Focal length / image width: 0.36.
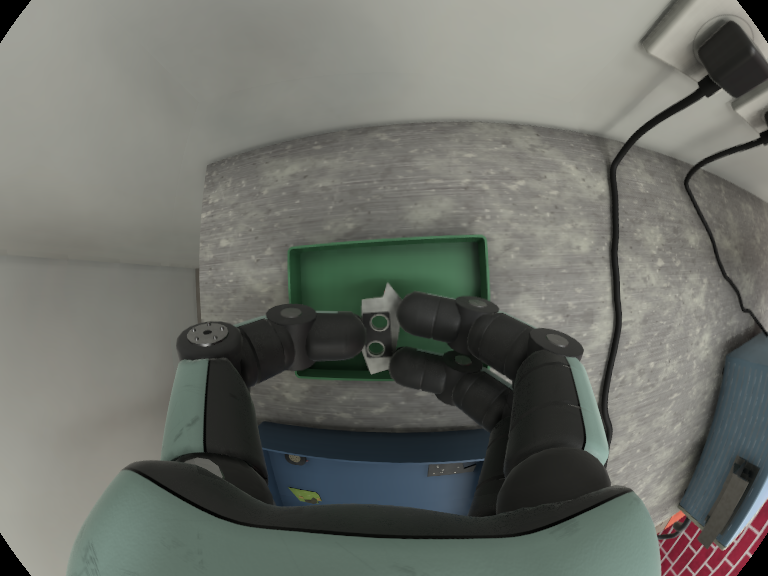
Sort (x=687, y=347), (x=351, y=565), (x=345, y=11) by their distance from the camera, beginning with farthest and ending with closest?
(x=687, y=347) → (x=345, y=11) → (x=351, y=565)

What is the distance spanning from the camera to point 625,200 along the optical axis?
0.535 feet

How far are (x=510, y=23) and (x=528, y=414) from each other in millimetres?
167

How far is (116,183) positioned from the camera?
184 mm

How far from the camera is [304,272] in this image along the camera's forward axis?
0.194 meters

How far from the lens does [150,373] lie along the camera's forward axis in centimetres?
74.6

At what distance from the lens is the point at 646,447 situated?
15.6 centimetres

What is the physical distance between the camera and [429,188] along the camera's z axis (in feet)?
0.604

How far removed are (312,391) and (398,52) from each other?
233 mm

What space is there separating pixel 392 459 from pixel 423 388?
0.066 m

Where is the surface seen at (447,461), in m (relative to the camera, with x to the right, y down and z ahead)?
(0.040, 0.108, 0.144)

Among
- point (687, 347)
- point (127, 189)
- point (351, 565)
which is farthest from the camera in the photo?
point (127, 189)

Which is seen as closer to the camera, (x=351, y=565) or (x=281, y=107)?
(x=351, y=565)

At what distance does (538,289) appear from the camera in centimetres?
17.5

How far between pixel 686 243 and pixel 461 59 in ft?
0.909

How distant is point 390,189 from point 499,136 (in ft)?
0.319

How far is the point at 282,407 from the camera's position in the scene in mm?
199

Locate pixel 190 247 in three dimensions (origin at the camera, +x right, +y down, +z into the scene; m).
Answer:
(-0.508, -0.106, 0.592)

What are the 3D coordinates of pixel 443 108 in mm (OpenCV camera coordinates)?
(43, -130, 167)

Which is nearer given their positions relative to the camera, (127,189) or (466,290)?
(466,290)

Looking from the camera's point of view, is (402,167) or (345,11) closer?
(345,11)

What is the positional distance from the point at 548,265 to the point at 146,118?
1.026 ft

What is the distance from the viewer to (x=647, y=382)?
0.160 meters
